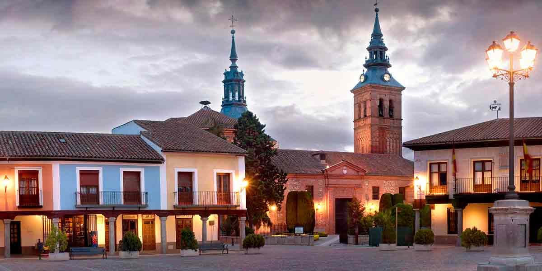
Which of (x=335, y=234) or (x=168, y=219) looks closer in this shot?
(x=168, y=219)

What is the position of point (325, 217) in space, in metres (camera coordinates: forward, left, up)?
(60.22, -4.71, -7.08)

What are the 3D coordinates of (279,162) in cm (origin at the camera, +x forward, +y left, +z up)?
(6028, -72, -231)

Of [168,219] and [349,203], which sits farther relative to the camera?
[349,203]

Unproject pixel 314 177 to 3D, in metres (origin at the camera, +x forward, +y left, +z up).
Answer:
(60.53, -3.76, -3.65)

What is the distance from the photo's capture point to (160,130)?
41.5 metres

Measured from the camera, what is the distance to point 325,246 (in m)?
43.2

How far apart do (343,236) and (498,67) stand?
30602mm

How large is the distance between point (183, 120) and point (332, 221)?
18.4 m

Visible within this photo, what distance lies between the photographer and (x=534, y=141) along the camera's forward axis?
36938 millimetres

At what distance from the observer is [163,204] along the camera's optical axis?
122 feet

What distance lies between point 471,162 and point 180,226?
16.6 metres

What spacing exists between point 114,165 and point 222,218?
49.4 feet

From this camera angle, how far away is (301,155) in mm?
63688

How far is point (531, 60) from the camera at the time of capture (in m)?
16.6

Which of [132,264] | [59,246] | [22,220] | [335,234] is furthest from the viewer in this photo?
[335,234]

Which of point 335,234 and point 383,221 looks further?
point 335,234

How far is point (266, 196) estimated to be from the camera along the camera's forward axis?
162 feet

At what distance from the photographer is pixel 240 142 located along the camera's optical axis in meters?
50.5

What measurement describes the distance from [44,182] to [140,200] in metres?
4.95

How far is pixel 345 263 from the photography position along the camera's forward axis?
24.8 metres

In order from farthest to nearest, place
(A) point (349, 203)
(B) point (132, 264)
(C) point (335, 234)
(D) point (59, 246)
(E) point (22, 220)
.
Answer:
1. (C) point (335, 234)
2. (A) point (349, 203)
3. (E) point (22, 220)
4. (D) point (59, 246)
5. (B) point (132, 264)

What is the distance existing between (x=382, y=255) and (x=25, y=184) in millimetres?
17753
